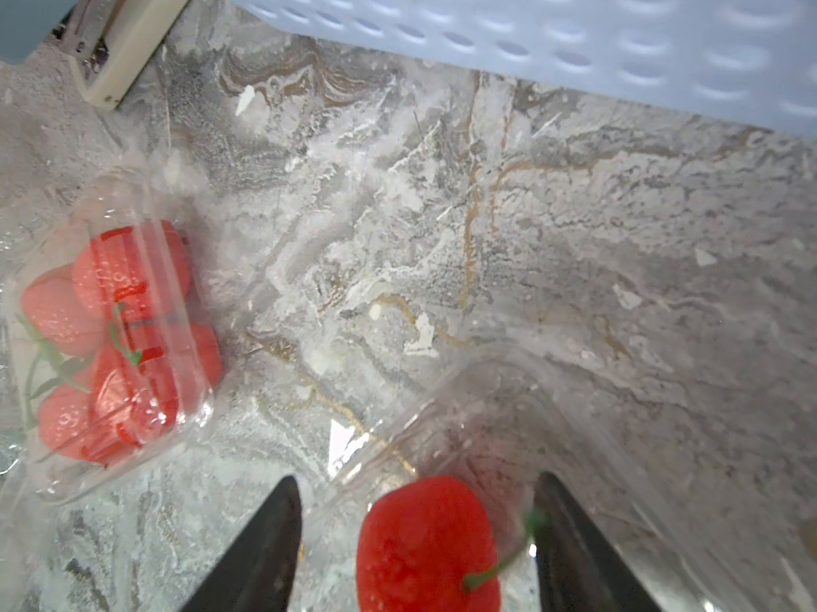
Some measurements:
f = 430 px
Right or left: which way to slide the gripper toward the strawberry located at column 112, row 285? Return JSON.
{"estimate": "left"}
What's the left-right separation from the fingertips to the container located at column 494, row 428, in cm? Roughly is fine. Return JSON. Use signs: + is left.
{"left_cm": -2}
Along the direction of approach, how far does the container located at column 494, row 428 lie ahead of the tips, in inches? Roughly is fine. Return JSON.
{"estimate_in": 1}
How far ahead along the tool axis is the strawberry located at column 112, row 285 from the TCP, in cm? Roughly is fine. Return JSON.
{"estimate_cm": 7}
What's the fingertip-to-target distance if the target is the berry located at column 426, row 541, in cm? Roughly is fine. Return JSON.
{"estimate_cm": 2}
